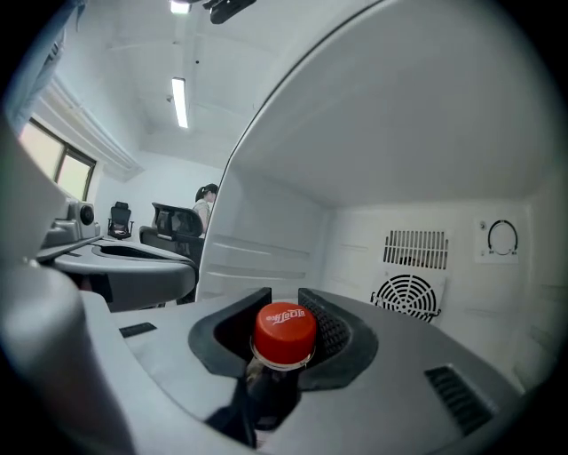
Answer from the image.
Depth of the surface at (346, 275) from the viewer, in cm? That's 22.3 centimeters.
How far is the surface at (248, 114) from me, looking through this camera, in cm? 225.8 centimeters or so.
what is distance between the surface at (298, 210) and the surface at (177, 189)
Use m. 3.747 meters
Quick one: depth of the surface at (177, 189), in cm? 270.5 centimeters or so.
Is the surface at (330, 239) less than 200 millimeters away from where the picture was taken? No
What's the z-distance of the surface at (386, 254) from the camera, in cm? Looks like 17.2 centimeters.
